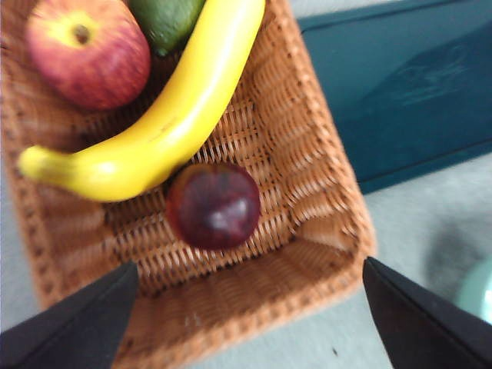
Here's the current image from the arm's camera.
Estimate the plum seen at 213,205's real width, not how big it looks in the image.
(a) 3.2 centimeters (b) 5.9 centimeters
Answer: (b) 5.9 centimeters
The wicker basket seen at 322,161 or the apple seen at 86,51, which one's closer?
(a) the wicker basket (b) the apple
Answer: (b) the apple
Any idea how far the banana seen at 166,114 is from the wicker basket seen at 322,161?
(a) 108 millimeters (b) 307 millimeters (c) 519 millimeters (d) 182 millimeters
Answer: (a) 108 millimeters
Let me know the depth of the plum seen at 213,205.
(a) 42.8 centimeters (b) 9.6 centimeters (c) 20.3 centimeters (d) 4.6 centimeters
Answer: (c) 20.3 centimeters
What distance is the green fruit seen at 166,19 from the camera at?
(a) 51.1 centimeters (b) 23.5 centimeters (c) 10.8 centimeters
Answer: (b) 23.5 centimeters
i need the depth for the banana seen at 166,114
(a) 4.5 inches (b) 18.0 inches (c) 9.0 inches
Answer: (c) 9.0 inches
